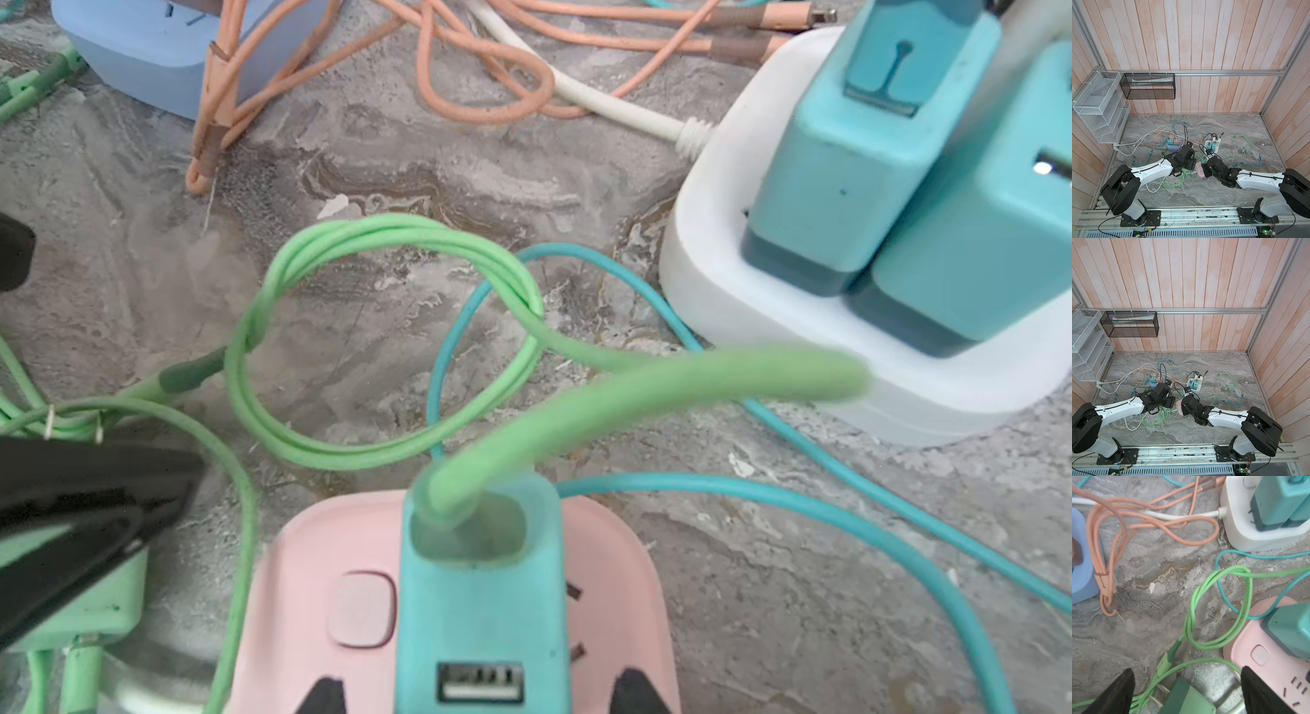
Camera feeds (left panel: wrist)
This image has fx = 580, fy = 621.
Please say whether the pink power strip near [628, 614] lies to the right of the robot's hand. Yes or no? Yes
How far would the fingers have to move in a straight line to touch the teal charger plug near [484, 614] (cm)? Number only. 2.0
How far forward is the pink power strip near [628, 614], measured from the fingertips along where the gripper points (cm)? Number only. 2.8
